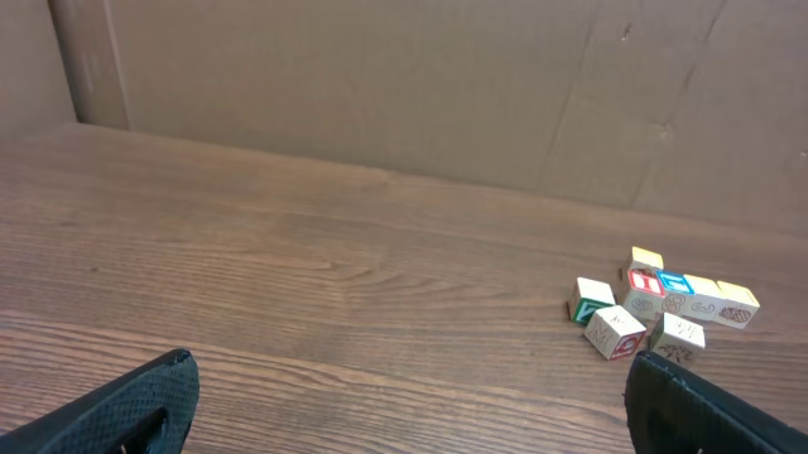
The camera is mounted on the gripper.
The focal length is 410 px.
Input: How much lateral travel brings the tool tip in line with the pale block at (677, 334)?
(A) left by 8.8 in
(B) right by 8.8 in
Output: B
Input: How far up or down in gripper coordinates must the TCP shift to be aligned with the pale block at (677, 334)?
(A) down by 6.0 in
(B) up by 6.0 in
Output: A
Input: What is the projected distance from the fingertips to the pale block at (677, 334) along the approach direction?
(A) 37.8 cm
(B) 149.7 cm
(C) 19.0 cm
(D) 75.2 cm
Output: C
